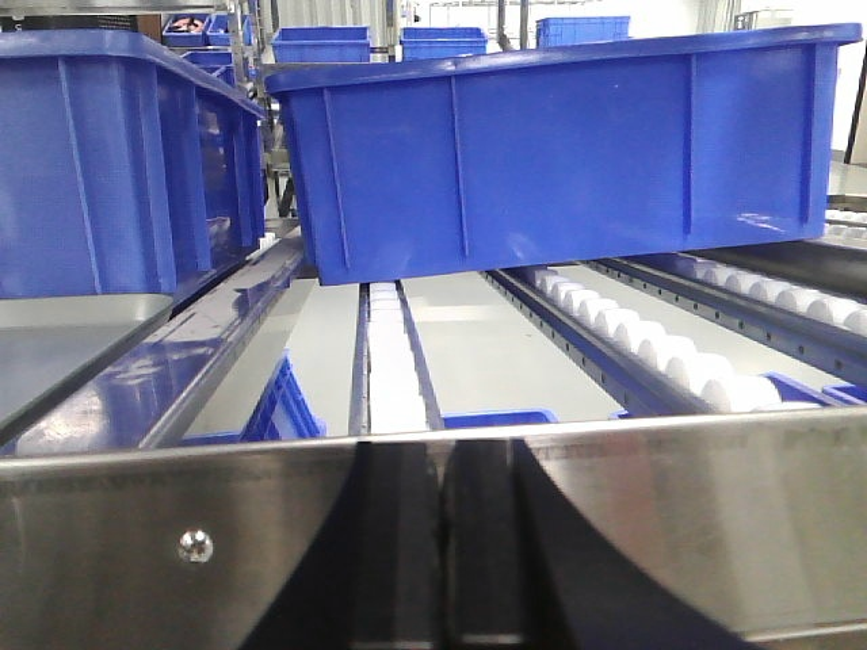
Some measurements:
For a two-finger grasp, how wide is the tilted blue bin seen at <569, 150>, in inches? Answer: 6.7 in
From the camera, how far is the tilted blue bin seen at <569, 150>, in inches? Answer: 21.6 in
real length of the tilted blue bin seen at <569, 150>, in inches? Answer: 17.3 in
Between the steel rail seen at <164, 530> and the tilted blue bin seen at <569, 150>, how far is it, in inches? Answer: 18.0 in
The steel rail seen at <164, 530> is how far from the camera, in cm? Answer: 16.6 cm
